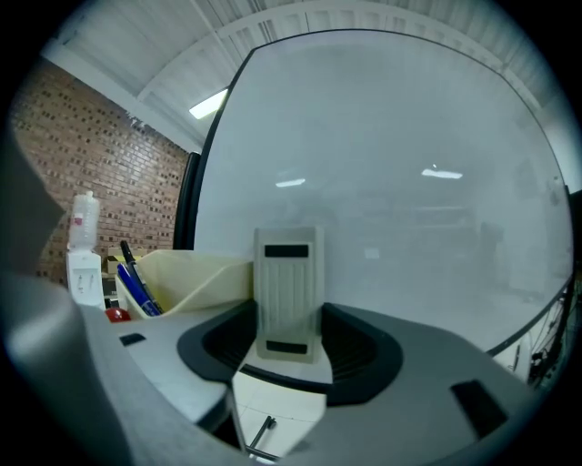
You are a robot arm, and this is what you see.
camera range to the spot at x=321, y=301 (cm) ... 8.5
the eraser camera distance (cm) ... 8.8
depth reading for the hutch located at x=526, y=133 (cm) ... Not in this picture.
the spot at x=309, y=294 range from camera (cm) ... 8.5
